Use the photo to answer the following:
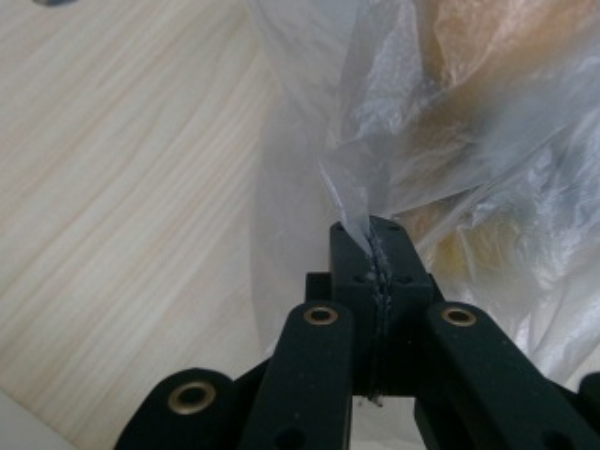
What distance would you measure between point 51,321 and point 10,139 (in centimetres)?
12.4

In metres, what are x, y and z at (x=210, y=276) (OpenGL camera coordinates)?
(-0.045, -0.027, -0.213)

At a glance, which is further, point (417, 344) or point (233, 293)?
point (233, 293)

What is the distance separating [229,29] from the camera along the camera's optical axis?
0.282m

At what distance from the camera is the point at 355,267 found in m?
0.087

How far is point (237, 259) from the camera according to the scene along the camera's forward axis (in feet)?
0.706

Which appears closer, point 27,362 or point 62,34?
point 27,362

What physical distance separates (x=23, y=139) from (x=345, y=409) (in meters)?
0.282

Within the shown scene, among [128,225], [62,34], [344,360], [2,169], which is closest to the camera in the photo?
[344,360]

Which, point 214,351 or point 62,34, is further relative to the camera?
point 62,34

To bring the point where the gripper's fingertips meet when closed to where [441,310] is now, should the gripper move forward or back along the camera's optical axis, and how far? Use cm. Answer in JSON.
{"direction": "back", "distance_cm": 4.0}

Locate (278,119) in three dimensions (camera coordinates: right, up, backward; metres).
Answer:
(-0.013, 0.064, -0.248)

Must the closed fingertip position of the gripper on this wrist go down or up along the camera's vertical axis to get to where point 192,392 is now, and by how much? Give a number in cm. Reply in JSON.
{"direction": "down", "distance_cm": 1.7}

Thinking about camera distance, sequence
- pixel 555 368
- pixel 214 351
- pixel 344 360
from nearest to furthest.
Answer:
pixel 344 360 → pixel 555 368 → pixel 214 351

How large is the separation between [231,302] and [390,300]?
14.0 cm

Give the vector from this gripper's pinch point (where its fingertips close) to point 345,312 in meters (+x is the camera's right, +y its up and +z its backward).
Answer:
(-0.009, -0.008, 0.039)

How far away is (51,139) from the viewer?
0.845 ft

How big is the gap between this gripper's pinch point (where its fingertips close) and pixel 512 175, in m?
0.098

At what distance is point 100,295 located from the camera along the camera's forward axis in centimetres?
21.5

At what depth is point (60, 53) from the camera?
0.940ft

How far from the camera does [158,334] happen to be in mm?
204

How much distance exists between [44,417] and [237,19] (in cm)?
25.9

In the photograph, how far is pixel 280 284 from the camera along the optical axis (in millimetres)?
206

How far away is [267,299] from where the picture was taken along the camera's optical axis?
205mm

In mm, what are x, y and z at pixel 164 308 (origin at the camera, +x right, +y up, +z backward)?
(-68, -42, -209)

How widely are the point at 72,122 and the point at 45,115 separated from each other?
2.0 centimetres
